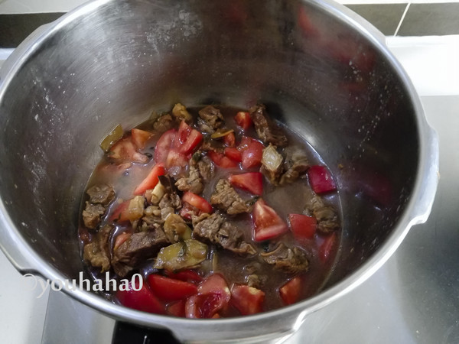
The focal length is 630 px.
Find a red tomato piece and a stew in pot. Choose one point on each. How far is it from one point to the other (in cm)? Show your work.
Red tomato piece: pixel (170, 287), depth ~ 44.3 cm
Stew in pot: pixel (212, 214), depth ~ 47.8 cm
Offset in the image plane ~ 5.7 cm
Depth offset = 47.8 - 44.3 = 3.5 cm
Total distance = sqrt(offset in the image plane**2 + depth offset**2) = sqrt(5.7**2 + 3.5**2) = 6.7 cm
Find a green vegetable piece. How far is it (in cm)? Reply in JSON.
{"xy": [181, 255], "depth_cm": 45.6}
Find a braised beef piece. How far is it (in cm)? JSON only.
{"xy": [221, 234], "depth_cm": 45.8}
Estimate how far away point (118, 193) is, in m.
0.498
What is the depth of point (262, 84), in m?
0.529
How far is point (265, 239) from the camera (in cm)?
47.3
